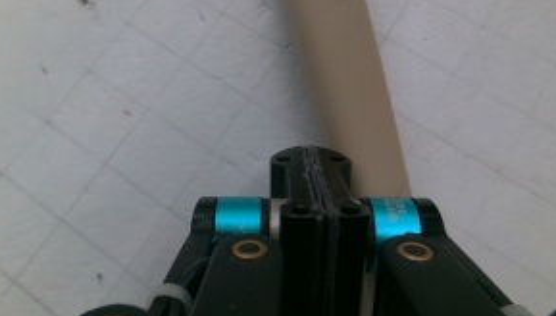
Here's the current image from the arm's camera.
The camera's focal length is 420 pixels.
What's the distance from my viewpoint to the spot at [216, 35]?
About 13.1 cm.
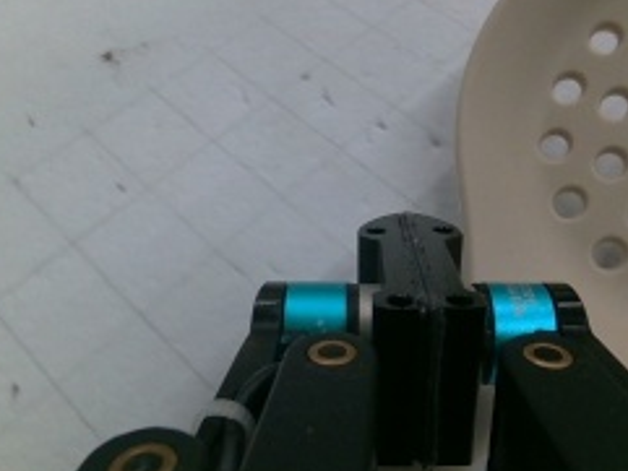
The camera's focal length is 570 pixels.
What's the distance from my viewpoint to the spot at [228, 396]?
About 7.0 cm.
